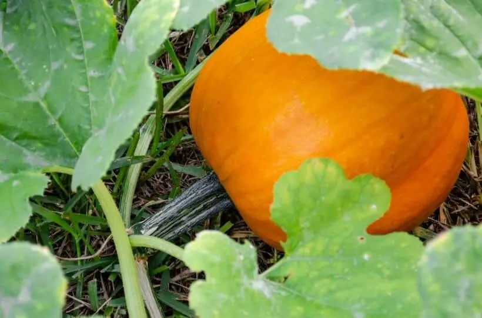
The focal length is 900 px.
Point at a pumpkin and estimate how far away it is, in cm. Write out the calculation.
Location: (321, 121)
Edges: (191, 100), (462, 161)
Apparent span = sqrt((462 - 191)**2 + (161 - 100)**2) = 278 px
Real span ~ 25.0 cm
Distance from the camera = focal length * real span / apparent span = 900 * 25.0 / 278 = 80.9 cm
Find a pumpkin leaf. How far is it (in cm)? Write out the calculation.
Location: (313, 256)
Edges: (191, 286), (417, 238)
Apparent span = sqrt((417 - 191)**2 + (286 - 238)**2) = 231 px
Real span ~ 19.0 cm
Distance from the camera = focal length * real span / apparent span = 900 * 19.0 / 231 = 74.0 cm
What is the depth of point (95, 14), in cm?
79.2
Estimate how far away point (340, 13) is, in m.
0.707
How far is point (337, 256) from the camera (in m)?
0.749
